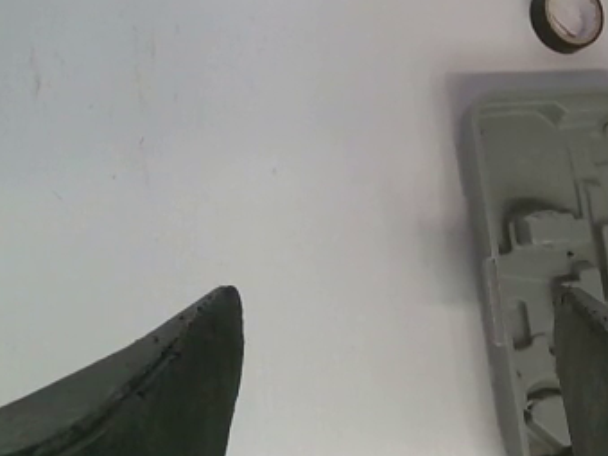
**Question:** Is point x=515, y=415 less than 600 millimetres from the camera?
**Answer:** Yes.

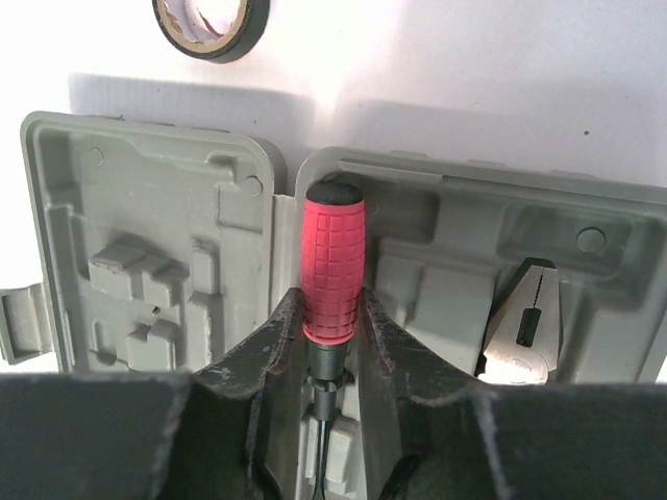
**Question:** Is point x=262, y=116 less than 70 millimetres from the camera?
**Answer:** No.

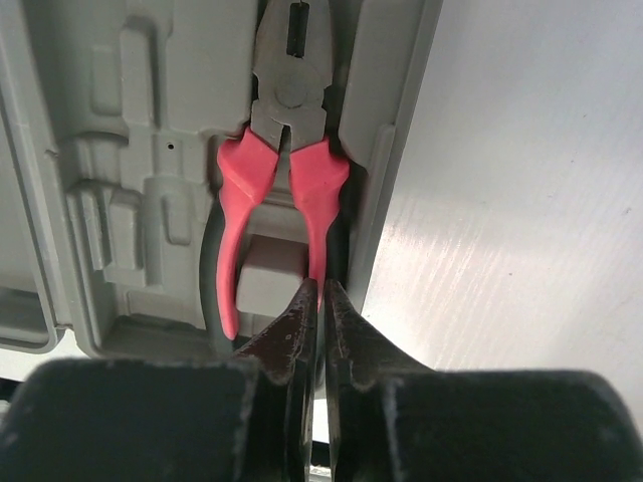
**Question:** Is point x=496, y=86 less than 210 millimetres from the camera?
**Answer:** Yes.

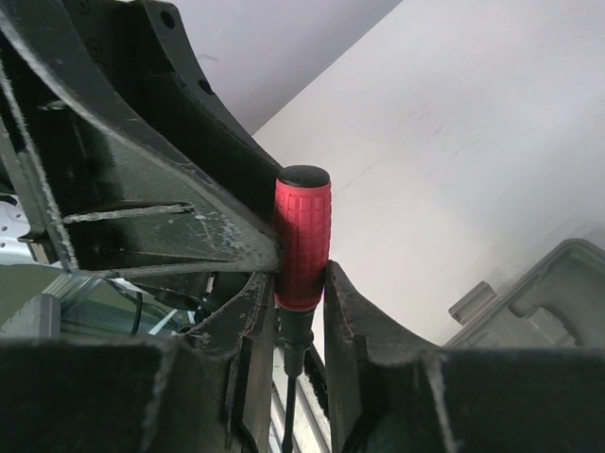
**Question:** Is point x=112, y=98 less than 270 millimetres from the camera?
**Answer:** Yes.

